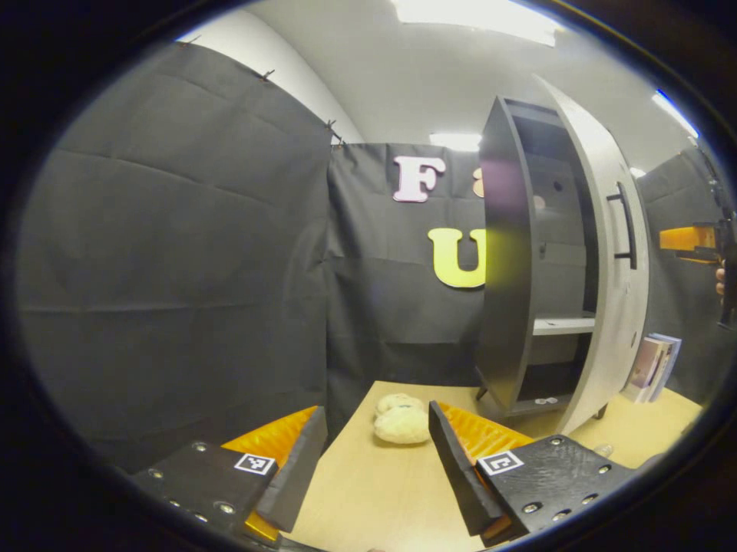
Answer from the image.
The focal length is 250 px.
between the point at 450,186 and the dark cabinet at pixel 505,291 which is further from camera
point at 450,186
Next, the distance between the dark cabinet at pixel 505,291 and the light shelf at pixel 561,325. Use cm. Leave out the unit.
17.8
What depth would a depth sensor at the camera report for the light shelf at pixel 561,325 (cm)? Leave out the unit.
41.8
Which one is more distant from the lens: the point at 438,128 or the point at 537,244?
point at 438,128
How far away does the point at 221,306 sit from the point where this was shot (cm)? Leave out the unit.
64.4
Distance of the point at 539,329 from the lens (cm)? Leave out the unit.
40.5
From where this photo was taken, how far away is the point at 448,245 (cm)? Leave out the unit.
115.2
